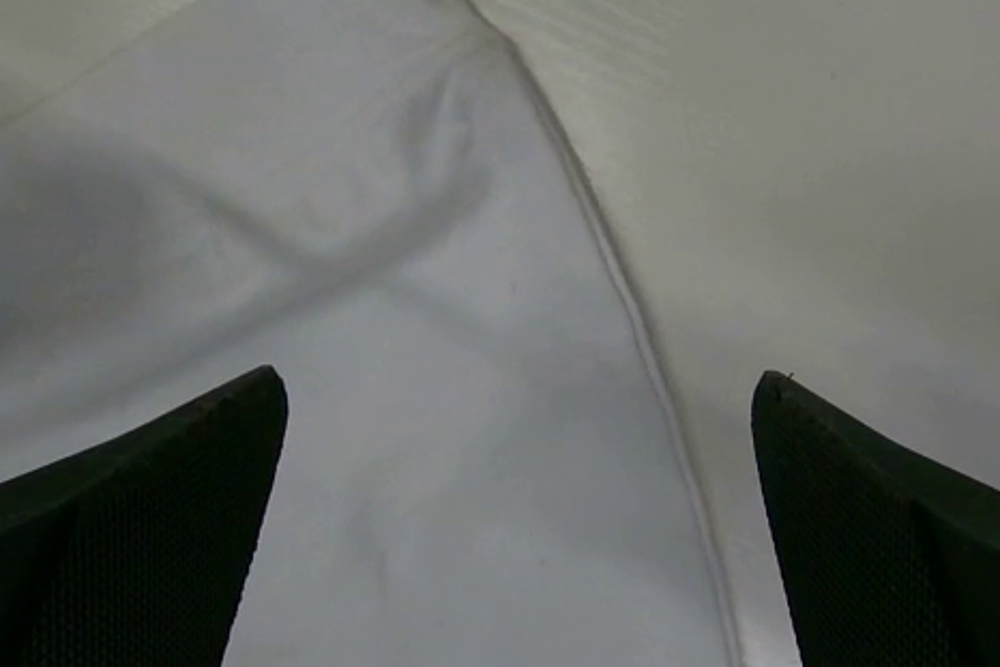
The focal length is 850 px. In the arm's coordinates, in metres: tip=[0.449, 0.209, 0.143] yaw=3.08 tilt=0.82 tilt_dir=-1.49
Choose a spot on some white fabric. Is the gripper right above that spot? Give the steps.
White fabric: pixel (312, 179)
Where the gripper would land: (590, 315)
Offset right in the picture ≈ -0.093 m
Offset up in the picture ≈ 0.044 m
Picture right, in the arm's axes = (cos(yaw), sin(yaw)) = (cos(3.08), sin(3.08)) = (-0.998, 0.062)
Picture up, in the arm's axes = (-sin(yaw), cos(yaw)) = (-0.062, -0.998)
Move = offset right × picture right + offset up × picture up = -0.093 × (-0.998, 0.062) + 0.044 × (-0.062, -0.998) = (0.090, -0.050) m
Target = tip + move = (0.449, 0.209) + (0.090, -0.050) = (0.539, 0.159) m
Length of the move = √(0.090² + (-0.050)²) = 0.103 m
Lined up (within 0.02 m)? 0.103 ≥ 0.02, so no
